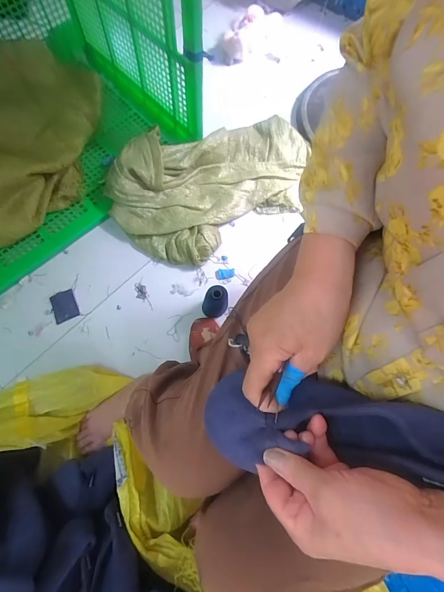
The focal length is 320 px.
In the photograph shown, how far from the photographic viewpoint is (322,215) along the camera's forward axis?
0.877 ft

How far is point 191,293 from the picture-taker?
2.748 feet

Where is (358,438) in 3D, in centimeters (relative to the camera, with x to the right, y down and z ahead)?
(12.1, 12.8, 28.4)

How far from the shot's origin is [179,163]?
889 millimetres

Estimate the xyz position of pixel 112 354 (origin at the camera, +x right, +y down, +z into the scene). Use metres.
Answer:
(-0.275, 0.146, 0.781)

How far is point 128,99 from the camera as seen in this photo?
100.8cm

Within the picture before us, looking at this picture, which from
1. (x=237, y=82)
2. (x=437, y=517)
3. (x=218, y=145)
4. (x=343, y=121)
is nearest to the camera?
(x=437, y=517)

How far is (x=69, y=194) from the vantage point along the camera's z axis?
0.85 meters

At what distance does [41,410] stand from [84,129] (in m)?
0.77

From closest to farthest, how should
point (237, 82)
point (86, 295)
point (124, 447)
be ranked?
point (124, 447)
point (86, 295)
point (237, 82)

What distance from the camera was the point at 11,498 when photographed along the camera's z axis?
59.7 cm

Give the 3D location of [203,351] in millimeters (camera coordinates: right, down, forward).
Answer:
(-45, 137, 773)

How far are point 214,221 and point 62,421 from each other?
605 millimetres

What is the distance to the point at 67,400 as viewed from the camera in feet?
2.19

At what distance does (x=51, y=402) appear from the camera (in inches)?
25.72

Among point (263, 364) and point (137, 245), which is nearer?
point (263, 364)

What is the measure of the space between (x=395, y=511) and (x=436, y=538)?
2.5 centimetres

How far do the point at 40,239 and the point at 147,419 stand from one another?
2.308ft

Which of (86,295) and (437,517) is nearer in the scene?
(437,517)

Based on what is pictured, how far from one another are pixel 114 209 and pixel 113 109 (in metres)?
0.36

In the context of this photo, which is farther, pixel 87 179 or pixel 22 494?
pixel 87 179

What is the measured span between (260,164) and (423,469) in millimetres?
875

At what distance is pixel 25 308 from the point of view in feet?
2.64
